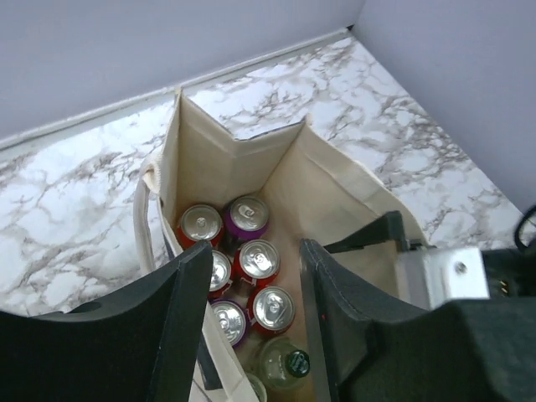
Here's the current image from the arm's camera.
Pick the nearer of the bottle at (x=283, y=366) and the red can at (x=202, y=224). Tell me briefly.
Closer: the bottle
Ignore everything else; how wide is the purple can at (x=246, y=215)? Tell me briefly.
About 0.07 m across.
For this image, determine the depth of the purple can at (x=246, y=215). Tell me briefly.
Roughly 0.47 m.
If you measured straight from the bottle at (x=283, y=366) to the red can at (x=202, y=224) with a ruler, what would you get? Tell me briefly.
0.21 m
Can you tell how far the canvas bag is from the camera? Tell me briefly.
Roughly 0.34 m from the viewpoint.
